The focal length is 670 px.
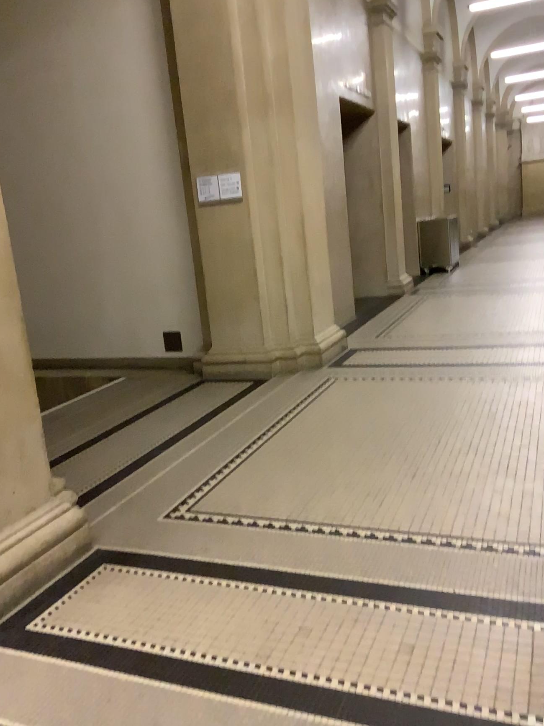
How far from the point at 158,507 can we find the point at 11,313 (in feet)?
4.16

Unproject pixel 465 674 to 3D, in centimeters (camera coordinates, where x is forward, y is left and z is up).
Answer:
(205, -59, -94)

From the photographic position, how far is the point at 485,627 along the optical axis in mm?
2264

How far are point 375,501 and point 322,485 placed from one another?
0.34m

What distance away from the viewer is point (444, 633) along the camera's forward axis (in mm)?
2253

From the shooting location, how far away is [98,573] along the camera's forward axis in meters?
2.88

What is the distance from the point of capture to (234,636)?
2315mm

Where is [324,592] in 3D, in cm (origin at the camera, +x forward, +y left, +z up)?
(255, -20, -87)

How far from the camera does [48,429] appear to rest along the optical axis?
4.86 m

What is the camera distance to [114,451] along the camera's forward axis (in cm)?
436

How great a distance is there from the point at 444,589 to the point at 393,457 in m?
1.32

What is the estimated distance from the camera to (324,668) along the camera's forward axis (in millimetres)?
2132

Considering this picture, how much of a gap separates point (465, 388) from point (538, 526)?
2198 mm

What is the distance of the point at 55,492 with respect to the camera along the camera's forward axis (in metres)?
3.06

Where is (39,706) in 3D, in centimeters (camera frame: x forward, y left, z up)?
(208, 71, -105)

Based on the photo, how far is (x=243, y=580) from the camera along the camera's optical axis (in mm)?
2710

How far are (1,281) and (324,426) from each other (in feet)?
7.76

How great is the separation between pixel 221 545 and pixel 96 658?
820 mm
